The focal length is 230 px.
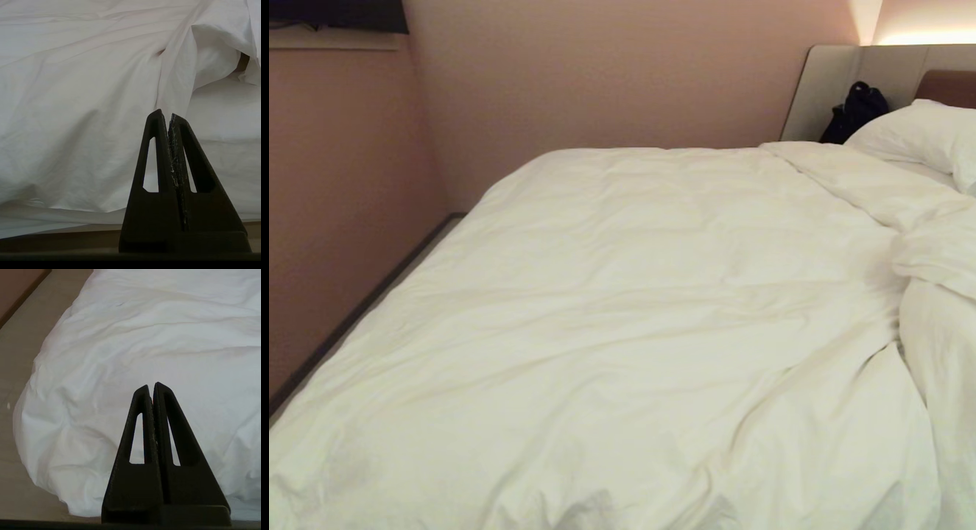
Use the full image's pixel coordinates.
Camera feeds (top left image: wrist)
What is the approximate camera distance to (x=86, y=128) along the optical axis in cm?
26.5

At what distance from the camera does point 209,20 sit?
21.8cm

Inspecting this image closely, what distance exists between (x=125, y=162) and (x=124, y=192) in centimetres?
4.0

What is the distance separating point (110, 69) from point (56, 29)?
0.653ft

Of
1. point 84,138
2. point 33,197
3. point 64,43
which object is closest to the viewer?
point 84,138

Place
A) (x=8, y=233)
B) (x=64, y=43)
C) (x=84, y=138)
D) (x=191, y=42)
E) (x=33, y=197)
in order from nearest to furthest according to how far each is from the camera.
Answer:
(x=191, y=42) → (x=84, y=138) → (x=33, y=197) → (x=64, y=43) → (x=8, y=233)

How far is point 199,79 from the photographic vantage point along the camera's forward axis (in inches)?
10.91

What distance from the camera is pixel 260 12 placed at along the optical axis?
0.795 ft

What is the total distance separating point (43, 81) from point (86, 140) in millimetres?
87

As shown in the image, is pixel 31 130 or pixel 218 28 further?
pixel 31 130

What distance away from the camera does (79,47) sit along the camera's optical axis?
0.32 metres

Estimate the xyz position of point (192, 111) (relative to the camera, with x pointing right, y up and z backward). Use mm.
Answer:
(89, 28, -329)

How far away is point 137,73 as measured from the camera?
27.2 centimetres

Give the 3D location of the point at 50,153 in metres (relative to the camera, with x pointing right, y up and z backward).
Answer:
(-0.088, -0.026, -0.269)

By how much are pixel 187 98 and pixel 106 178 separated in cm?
13.2

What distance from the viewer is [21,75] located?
296 millimetres

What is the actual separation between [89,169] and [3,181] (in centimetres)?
9.9

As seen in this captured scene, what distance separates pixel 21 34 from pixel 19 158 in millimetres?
238

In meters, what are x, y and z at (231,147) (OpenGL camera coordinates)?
(0.142, -0.024, -0.316)

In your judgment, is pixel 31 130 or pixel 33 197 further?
pixel 33 197

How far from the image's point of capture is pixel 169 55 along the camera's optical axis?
254 mm

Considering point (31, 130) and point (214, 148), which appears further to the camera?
point (214, 148)

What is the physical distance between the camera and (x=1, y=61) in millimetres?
344
